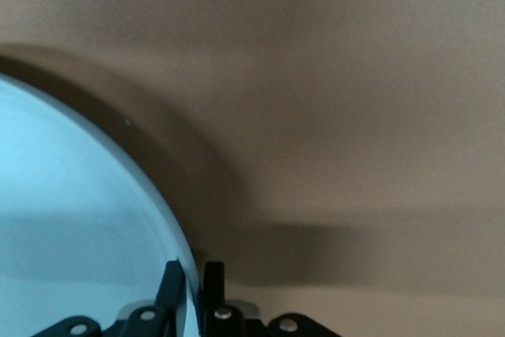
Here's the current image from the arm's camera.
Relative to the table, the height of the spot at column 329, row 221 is 0.0cm.
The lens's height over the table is 12.7cm.
